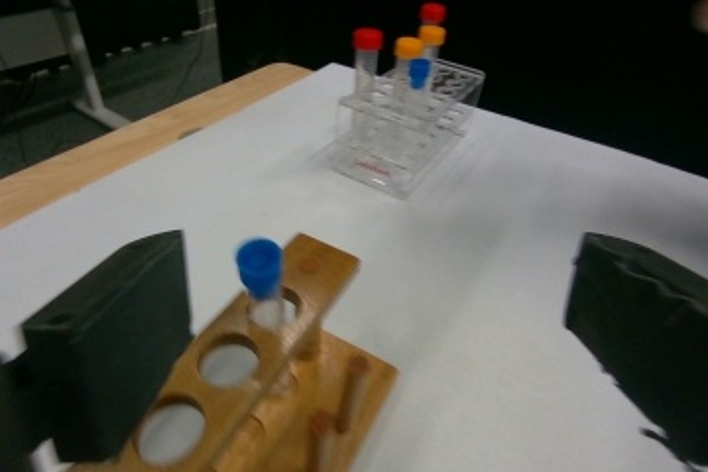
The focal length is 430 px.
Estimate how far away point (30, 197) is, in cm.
38.0
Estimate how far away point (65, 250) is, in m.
0.31
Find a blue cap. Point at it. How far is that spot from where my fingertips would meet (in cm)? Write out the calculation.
Where the fingertips would meet: pixel (374, 264), depth ≈ 11.4 cm
Blue cap: pixel (258, 252), depth ≈ 15.0 cm
Forward = object depth - fingertip depth = 15.0 - 11.4 = 3.6 cm
Right of the fingertips ≈ -3.7 cm
Down from the fingertips ≈ -0.2 cm
Straight-line distance = sqrt(forward^2 + right^2 + down^2) = sqrt(3.6^2 + (-3.7)^2 + (-0.2)^2) = 5.2 cm
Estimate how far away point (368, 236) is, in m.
0.34
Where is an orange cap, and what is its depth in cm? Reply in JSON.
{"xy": [410, 44], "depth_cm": 34.2}
